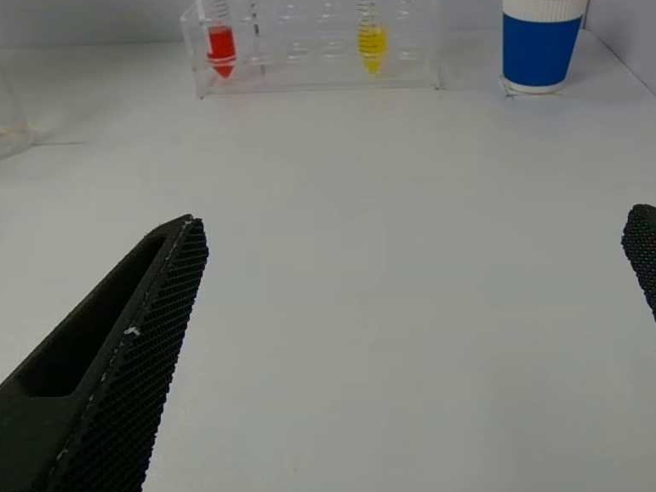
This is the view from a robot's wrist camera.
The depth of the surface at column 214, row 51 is 539 millimeters.
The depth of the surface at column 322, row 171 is 425 millimeters.
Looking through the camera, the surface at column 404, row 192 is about 392 millimeters away.
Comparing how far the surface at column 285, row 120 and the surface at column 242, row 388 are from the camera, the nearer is the surface at column 242, row 388.
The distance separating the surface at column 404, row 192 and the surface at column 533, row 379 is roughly 175 millimeters.
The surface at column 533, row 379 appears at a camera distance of 256 millimeters.
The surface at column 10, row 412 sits 77 millimeters from the camera.
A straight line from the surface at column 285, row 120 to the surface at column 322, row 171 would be 99 millimeters long.
